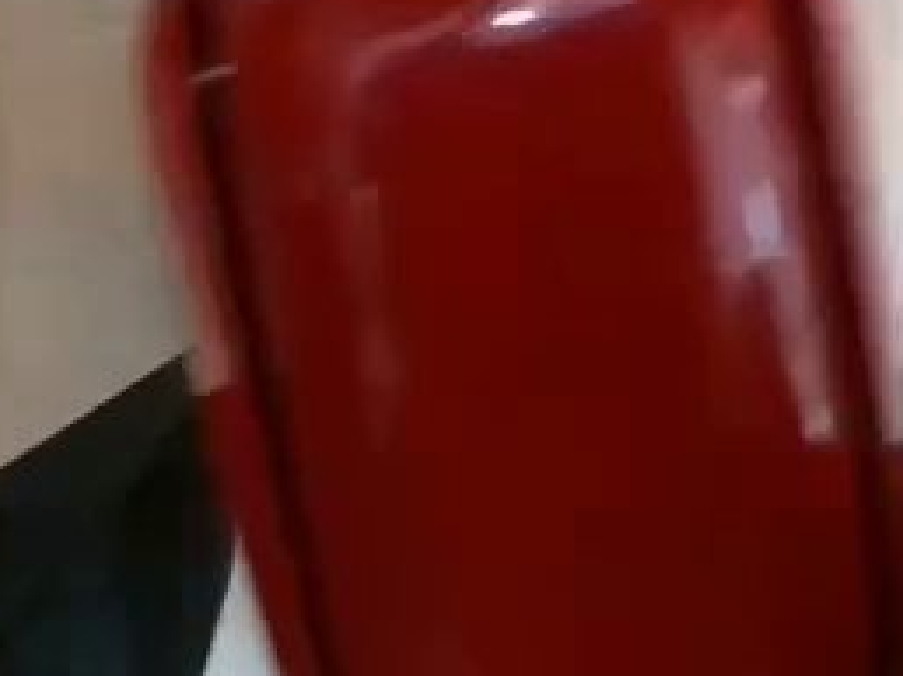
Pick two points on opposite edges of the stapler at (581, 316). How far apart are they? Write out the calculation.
True size ≈ 4.5 cm
Opposite edges: (201, 391), (874, 260)
Size in pixels = √((874 - 201)² + (391 - 260)²) = 686 px
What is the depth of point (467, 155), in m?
0.067
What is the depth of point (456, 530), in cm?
7.2
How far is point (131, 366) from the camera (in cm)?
10.8
